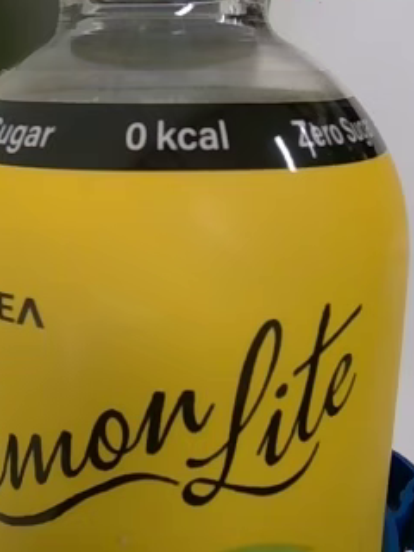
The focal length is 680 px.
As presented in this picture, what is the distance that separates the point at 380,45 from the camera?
0.477 meters

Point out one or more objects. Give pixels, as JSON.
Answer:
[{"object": "bottle", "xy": [173, 361]}]

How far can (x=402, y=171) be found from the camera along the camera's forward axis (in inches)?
16.86

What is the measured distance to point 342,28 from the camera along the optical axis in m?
0.486

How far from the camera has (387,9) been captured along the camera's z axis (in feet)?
1.617

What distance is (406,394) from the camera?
1.188 feet

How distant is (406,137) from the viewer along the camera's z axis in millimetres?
440
